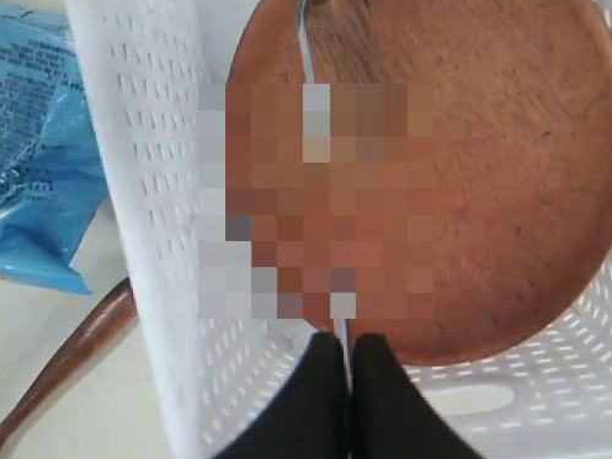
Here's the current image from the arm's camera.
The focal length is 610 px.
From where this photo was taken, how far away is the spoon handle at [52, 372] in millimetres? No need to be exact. 276 millimeters
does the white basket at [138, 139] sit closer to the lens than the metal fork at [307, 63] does Yes
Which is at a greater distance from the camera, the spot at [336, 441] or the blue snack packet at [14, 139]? The blue snack packet at [14, 139]
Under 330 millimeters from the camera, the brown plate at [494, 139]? Yes
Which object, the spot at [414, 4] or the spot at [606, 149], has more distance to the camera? The spot at [414, 4]
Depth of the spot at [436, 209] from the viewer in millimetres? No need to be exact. 208 millimeters
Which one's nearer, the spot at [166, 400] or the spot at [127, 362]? The spot at [166, 400]
